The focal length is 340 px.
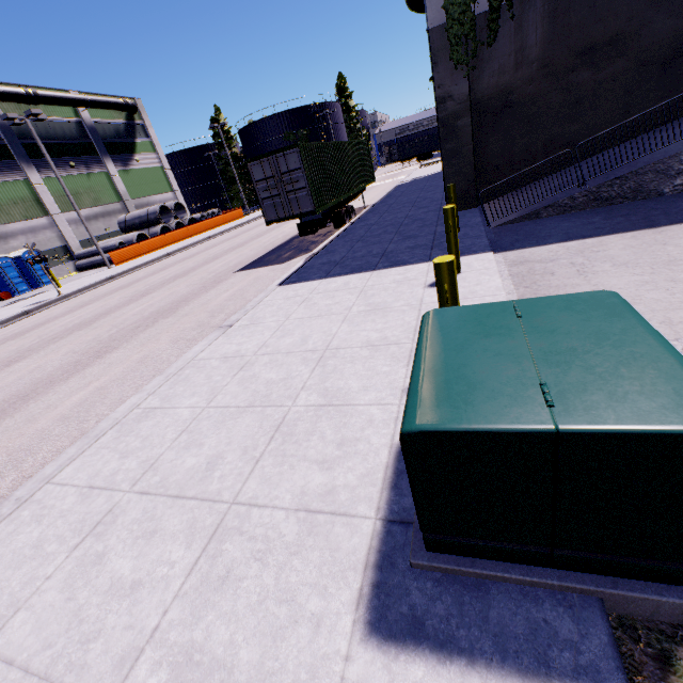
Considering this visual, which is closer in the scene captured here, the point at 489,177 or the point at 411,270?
the point at 411,270

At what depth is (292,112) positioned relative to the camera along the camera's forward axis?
173ft

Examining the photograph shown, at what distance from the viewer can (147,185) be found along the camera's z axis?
131ft

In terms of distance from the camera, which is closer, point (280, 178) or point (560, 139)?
point (560, 139)

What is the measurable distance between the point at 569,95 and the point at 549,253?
6.94 metres

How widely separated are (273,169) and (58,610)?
42.7 ft

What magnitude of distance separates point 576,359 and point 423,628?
5.32ft

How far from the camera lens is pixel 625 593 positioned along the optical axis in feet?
5.48

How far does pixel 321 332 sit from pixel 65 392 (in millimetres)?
5381

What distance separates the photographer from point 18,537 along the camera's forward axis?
315cm

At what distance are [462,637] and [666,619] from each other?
996mm

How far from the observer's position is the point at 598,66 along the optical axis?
9.22 meters

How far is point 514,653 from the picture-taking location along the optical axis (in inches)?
64.2

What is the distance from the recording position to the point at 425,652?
1718 millimetres

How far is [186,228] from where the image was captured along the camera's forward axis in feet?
107

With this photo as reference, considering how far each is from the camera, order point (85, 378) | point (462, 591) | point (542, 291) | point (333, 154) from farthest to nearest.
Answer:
point (333, 154), point (85, 378), point (542, 291), point (462, 591)

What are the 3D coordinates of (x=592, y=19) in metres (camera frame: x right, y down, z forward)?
(6.50, -8.32, 8.83)

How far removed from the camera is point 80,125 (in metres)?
33.3

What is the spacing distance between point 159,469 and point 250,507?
1334mm

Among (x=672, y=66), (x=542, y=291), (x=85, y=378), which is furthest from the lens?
(x=672, y=66)

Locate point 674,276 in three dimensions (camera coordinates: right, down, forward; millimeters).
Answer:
(4265, -826, 4367)

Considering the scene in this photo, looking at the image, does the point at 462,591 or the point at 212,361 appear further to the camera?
the point at 212,361

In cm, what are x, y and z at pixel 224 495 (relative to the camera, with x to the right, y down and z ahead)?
(-102, 134, 297)
